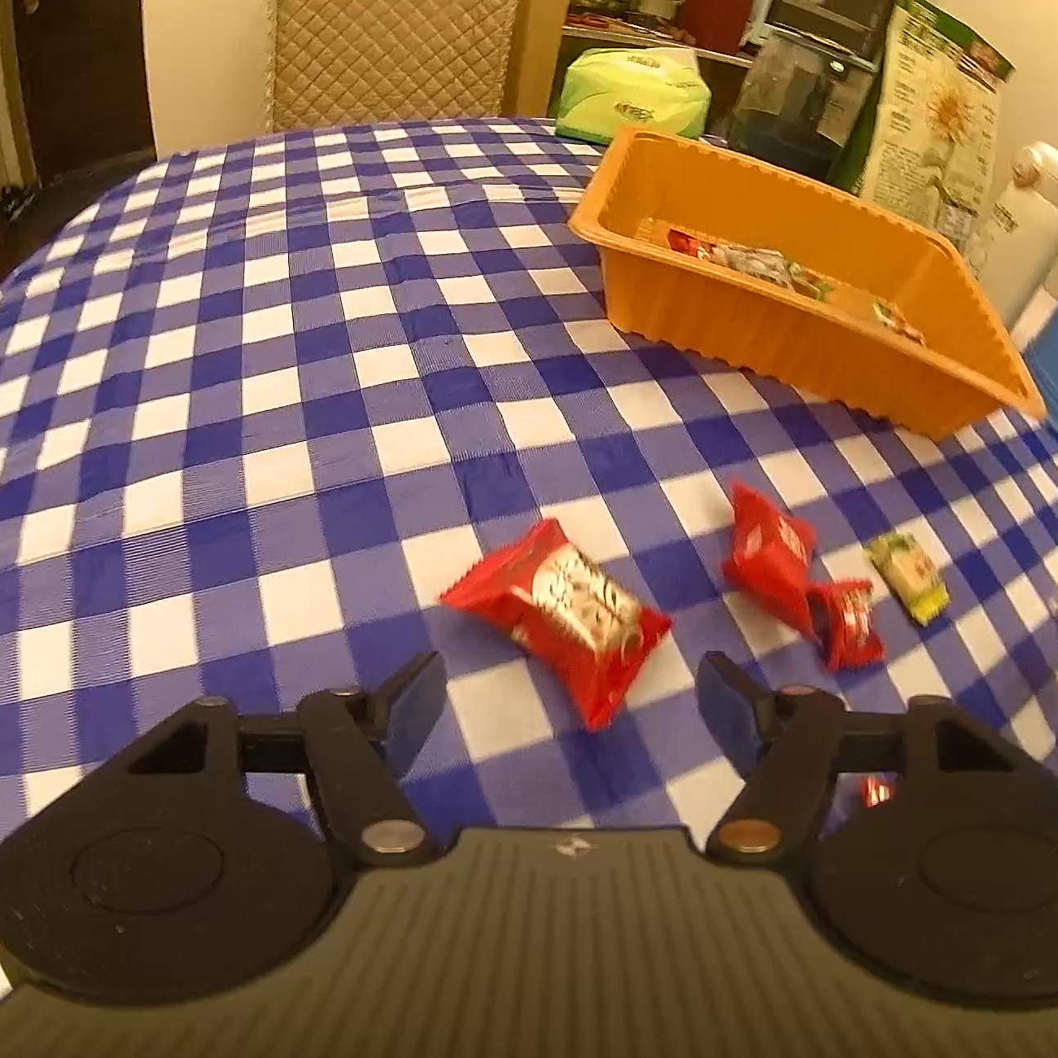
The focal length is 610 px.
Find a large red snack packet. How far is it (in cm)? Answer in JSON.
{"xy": [560, 619], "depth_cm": 17.7}
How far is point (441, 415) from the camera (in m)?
0.253
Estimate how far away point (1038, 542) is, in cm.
28.8
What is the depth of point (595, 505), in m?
0.242
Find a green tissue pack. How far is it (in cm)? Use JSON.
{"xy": [633, 94], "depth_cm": 44.5}
